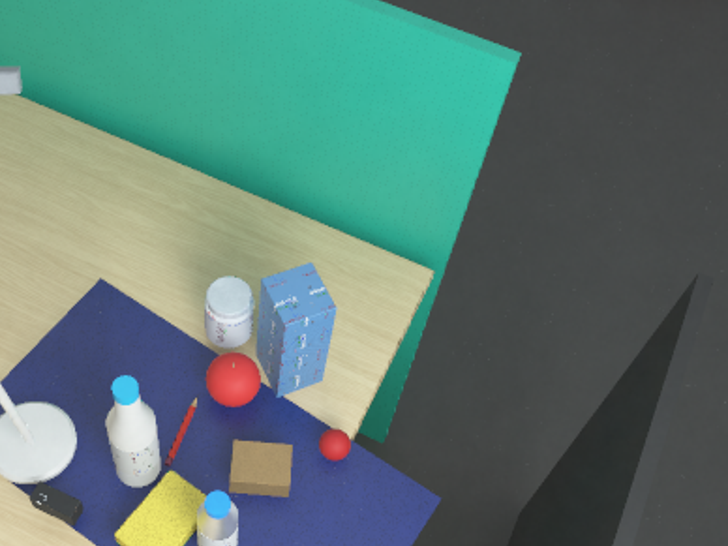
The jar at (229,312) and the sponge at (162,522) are one foot apart.
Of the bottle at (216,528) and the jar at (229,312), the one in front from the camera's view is the bottle.
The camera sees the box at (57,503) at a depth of four feet.
